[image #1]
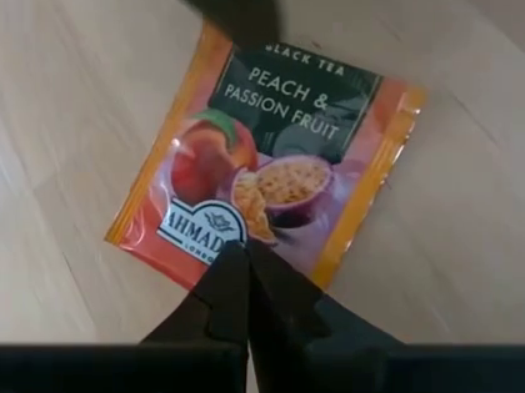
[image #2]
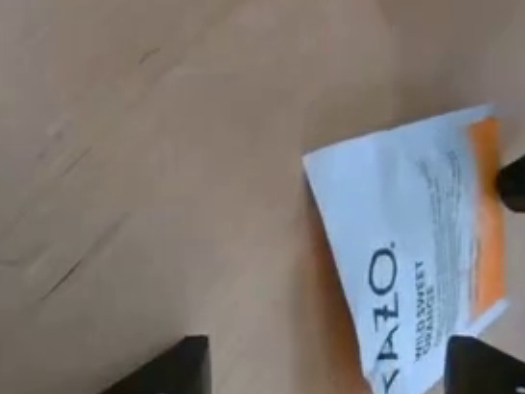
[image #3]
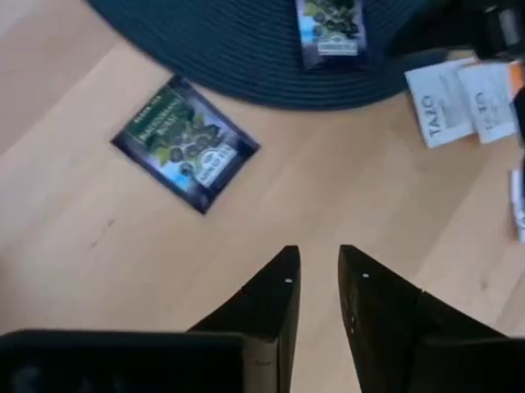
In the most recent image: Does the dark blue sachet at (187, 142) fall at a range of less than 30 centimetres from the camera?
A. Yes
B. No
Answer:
A
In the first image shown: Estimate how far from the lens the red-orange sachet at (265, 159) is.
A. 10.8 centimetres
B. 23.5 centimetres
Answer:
A
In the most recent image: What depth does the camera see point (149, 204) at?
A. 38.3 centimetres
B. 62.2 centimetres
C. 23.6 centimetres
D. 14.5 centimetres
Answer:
C
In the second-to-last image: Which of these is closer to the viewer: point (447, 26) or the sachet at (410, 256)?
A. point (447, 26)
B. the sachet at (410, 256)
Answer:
B
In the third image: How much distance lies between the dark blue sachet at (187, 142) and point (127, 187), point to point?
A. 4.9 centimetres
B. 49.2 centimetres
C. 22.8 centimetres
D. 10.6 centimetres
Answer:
A
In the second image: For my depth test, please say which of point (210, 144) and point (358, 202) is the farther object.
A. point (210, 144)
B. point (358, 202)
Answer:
B
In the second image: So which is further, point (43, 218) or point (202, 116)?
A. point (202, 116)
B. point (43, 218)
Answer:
A
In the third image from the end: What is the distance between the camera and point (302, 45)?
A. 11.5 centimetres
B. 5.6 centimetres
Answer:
A
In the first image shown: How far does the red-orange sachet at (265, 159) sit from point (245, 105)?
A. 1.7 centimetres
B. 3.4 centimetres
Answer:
A
